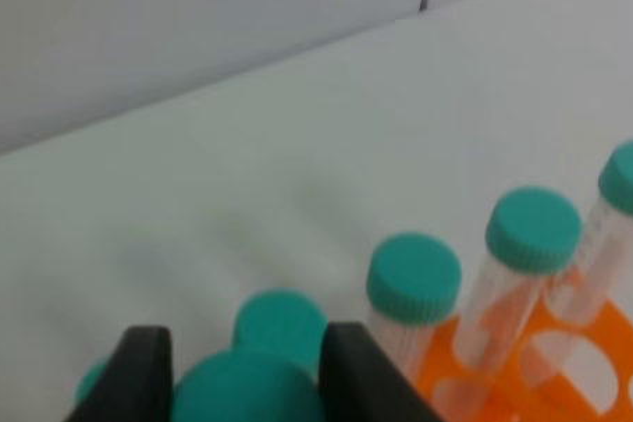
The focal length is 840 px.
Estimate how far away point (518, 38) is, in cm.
42.5
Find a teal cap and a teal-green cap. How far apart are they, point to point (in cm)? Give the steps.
Teal cap: pixel (629, 183), depth: about 20.6 cm
Teal-green cap: pixel (533, 230), depth: about 19.4 cm
Difference in the image plane: about 3.0 cm
Depth difference = 20.6 - 19.4 = 1.2 cm
Straight-line distance = sqrt(difference in the image plane^2 + depth difference^2) = sqrt(3.0^2 + 1.2^2) = 3.2 cm
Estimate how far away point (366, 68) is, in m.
0.406
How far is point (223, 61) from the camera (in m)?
0.395
